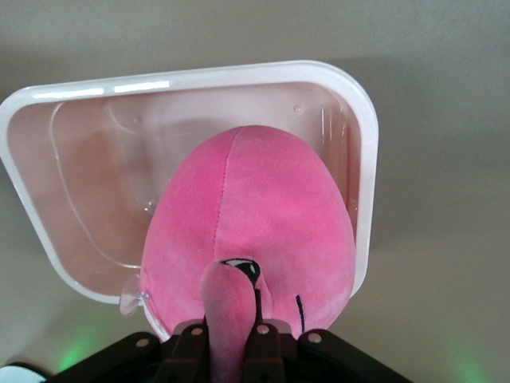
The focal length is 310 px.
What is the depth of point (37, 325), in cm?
62.5
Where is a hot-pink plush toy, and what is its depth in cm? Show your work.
Pixel: (250, 215)
Edges: (145, 307), (338, 190)
Size in pixels = √((338 - 145)² + (307 - 190)²) = 226 px
Actual size ≈ 13.5 cm
Depth = focal length × actual size / size in pixels = 310 × 13.5 / 226 = 18.5 cm
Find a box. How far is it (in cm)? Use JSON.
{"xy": [92, 151], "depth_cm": 37.6}
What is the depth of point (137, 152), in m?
0.414
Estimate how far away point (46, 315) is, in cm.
60.6
